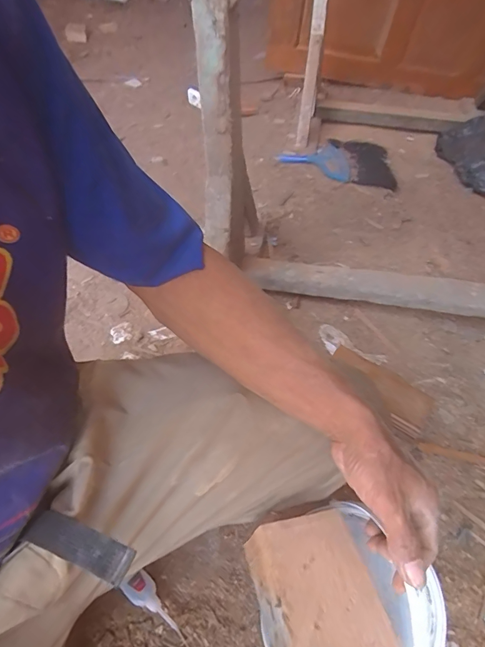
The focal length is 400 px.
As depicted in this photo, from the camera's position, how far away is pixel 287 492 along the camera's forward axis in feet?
1.285

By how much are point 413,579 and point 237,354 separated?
23.6cm

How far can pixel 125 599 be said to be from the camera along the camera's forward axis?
529 mm

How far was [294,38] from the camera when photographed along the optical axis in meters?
1.688

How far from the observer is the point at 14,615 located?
259 mm

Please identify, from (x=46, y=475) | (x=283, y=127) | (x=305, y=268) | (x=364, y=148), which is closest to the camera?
(x=46, y=475)

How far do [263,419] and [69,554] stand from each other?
186 millimetres

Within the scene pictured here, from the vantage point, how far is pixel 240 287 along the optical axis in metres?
0.352

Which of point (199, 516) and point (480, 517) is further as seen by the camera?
point (480, 517)

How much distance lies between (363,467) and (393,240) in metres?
0.868

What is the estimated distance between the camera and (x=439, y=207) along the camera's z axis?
117.5cm

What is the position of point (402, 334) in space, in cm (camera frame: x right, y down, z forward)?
(35.6, 2.5, 86.9)

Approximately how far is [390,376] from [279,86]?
1627mm

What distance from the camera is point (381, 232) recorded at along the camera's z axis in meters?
1.094

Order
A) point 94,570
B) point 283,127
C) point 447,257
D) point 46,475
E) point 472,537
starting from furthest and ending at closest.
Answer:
point 283,127 > point 447,257 > point 472,537 > point 46,475 > point 94,570

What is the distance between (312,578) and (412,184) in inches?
51.45

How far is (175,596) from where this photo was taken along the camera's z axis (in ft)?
1.748

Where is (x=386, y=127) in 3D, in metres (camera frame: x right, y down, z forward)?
(0.537, -0.721, 1.500)

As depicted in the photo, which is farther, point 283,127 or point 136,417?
point 283,127

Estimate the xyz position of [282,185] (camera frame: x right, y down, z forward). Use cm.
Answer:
(12.9, -43.1, 127.6)

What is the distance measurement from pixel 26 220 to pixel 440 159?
152.3 centimetres

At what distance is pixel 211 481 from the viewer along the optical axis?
354mm

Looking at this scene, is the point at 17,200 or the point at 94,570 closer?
the point at 17,200
